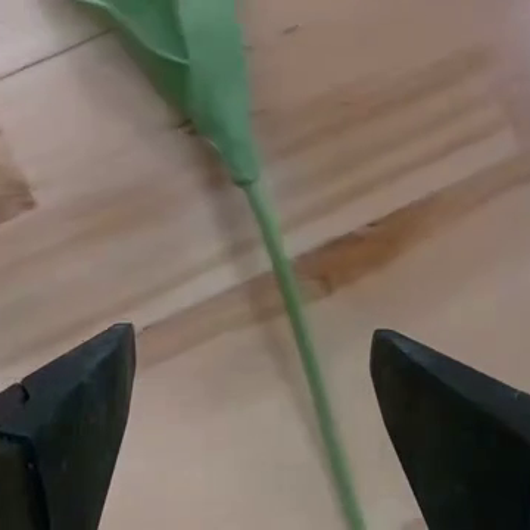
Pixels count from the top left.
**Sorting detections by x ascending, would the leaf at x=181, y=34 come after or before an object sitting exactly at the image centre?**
before

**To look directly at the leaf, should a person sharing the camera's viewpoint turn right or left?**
left

